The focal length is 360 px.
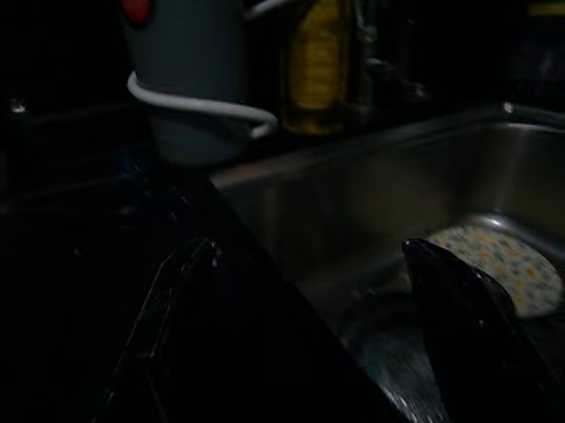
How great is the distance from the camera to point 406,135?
497mm

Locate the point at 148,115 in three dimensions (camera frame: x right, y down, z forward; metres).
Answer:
(-0.143, -0.097, 0.375)

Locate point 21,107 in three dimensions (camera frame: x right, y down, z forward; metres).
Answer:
(-0.283, -0.108, 0.383)

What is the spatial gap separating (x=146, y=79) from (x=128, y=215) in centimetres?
13.4

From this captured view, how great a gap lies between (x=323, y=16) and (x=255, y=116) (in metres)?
0.156

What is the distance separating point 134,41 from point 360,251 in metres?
0.377

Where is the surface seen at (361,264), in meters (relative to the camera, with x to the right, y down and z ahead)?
(0.109, 0.081, 0.510)

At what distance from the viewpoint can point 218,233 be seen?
27.5 cm

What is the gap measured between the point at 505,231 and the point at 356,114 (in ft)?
1.032

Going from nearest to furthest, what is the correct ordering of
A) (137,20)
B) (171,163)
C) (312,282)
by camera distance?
1. (137,20)
2. (171,163)
3. (312,282)

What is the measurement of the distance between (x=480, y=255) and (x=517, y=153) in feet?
0.532

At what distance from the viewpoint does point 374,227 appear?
51.7 cm

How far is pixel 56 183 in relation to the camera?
14.03 inches

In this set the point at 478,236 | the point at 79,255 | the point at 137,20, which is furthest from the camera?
the point at 478,236

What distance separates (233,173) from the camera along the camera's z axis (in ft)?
1.304

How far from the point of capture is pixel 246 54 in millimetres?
369

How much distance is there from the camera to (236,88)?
1.187 feet

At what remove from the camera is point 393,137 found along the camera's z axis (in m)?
0.490

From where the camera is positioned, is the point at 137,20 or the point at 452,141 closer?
the point at 137,20

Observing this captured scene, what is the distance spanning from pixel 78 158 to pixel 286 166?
0.786 ft

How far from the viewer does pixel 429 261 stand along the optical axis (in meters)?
0.092

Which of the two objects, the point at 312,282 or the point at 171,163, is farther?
the point at 312,282

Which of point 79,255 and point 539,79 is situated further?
point 539,79
